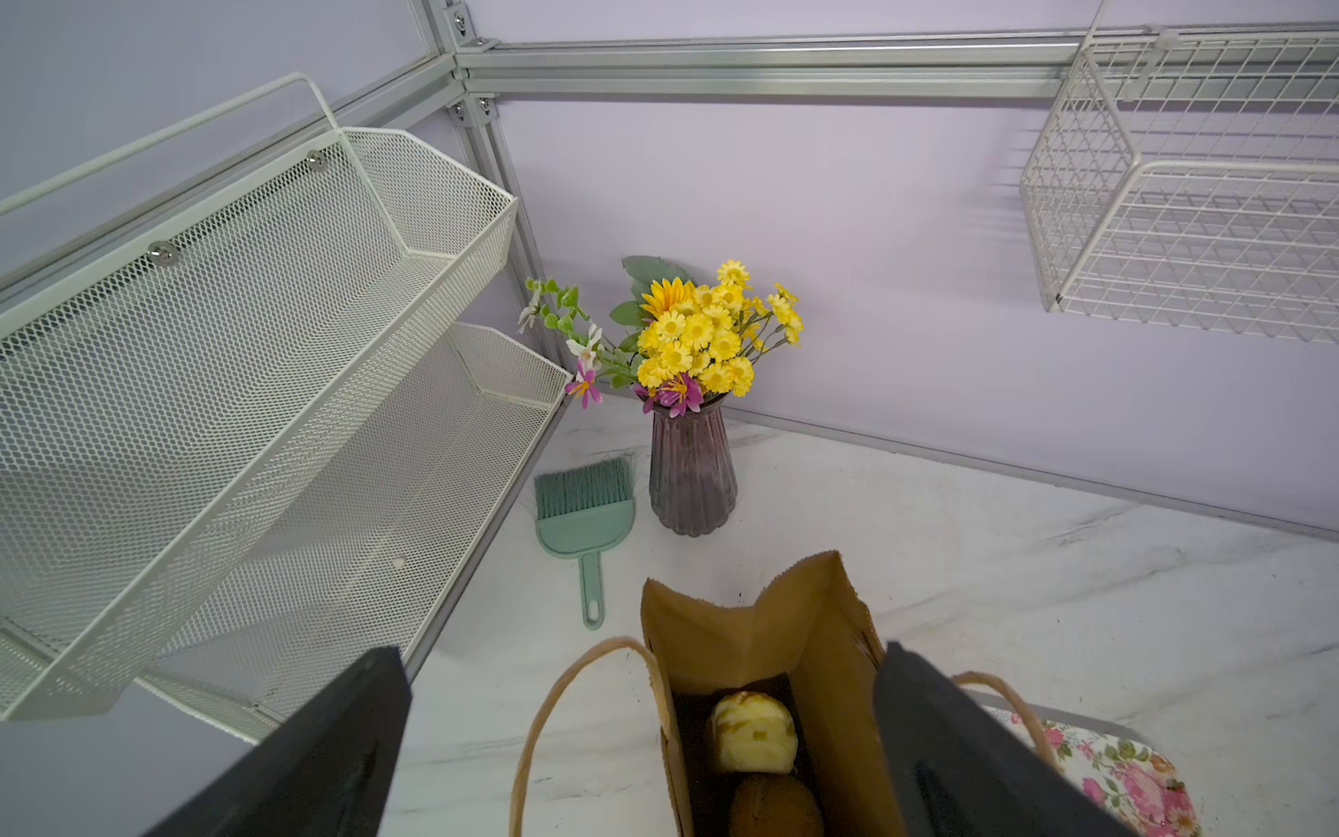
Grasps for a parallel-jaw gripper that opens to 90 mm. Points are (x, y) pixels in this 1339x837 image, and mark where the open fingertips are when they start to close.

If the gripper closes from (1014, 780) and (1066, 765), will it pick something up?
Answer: No

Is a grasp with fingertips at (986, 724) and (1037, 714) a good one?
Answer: Yes

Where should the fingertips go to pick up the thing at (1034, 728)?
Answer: [[977, 655], [1044, 778]]

